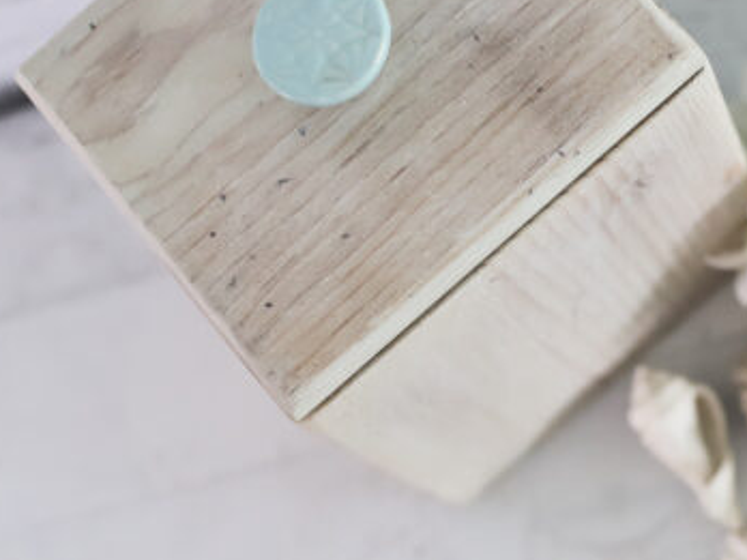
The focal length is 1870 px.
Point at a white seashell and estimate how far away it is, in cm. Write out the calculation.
Pixel: (687, 438)
Edge pixels: (642, 367), (739, 524)
Size in pixels = sqrt((739 - 642)^2 + (524 - 367)^2) = 185 px
Real size ≈ 7.6 cm
Depth = focal length * real size / size in pixels = 1870 * 7.6 / 185 = 76.8 cm
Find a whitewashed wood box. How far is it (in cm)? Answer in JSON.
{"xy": [432, 161], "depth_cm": 60.7}
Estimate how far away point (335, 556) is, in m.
0.815
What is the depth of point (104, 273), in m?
0.845
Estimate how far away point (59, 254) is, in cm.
84.9
